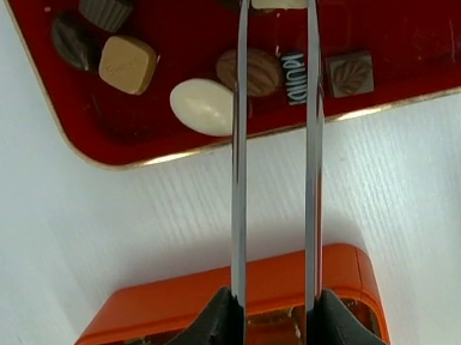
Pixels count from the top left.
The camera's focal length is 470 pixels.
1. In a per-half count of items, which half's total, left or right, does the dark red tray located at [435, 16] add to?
right
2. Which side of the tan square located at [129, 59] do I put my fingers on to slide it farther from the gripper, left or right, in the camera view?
right
